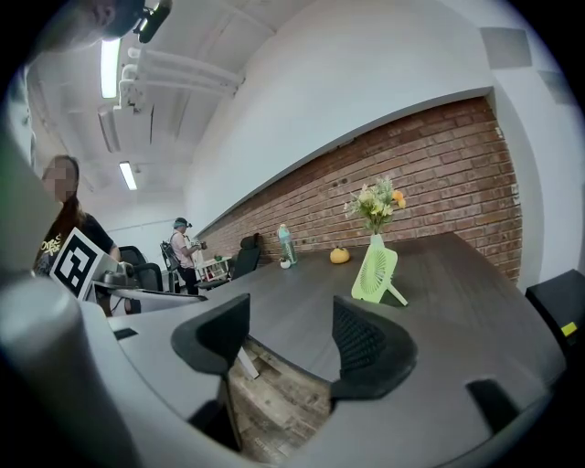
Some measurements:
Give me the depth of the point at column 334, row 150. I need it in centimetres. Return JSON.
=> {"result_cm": 85.5}
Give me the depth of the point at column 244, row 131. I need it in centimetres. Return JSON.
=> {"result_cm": 125.4}
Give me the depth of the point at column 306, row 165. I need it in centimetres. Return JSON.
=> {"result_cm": 101.9}
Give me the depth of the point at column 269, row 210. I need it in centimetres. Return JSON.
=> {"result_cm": 140.2}
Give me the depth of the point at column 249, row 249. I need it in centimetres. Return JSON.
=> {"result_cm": 149.4}
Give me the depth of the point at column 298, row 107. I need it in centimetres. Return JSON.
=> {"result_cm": 80.7}
